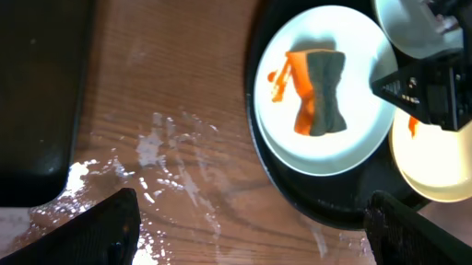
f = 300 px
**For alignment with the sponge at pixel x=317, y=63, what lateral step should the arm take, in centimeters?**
6.4 cm to the right, approximately.

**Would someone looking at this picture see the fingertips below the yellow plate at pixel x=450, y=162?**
Yes.

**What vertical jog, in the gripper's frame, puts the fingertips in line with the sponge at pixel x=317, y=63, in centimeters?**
In gripper coordinates, the vertical correction needed to align with the sponge at pixel x=317, y=63 is 2.8 cm down.

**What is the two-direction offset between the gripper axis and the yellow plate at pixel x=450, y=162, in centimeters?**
Go 27.1 cm to the right and 18.6 cm down.

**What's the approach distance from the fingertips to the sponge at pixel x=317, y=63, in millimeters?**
The sponge at pixel x=317, y=63 is 214 mm ahead.

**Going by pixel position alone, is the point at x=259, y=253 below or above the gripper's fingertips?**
The point at x=259, y=253 appears below the gripper's fingertips in the camera image.

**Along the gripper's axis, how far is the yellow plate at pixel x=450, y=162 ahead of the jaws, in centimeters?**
26.0 cm from the fingertips.

